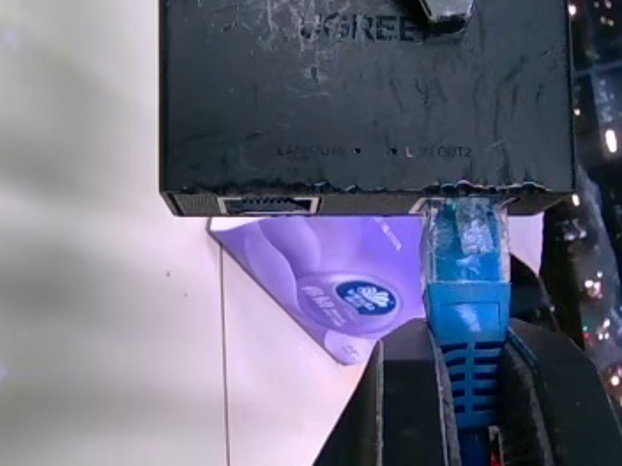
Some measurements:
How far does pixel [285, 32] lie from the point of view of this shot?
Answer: ~92mm.
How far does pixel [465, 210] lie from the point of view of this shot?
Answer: ~91mm.
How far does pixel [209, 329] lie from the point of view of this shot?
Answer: ~305mm.
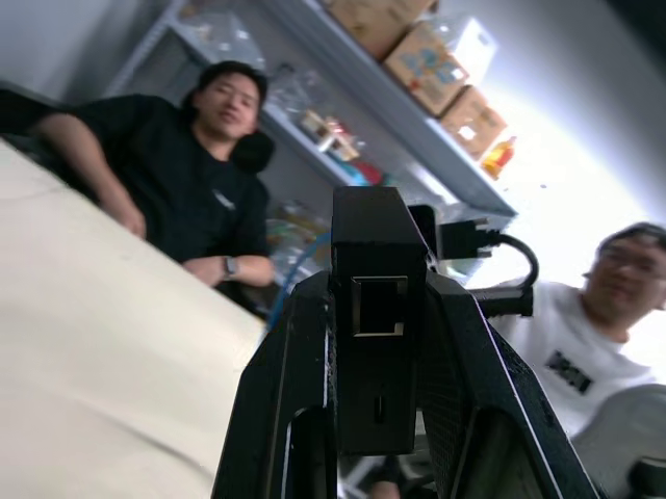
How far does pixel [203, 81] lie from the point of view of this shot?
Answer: ~1074mm.
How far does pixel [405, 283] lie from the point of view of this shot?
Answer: ~88mm.
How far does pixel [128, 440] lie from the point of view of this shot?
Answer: ~291mm.
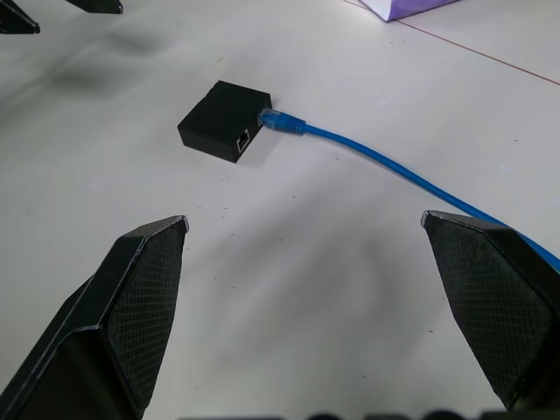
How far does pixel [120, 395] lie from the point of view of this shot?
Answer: ~63mm.
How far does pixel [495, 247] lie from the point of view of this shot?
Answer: ~71mm.
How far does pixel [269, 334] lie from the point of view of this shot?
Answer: ~157mm.
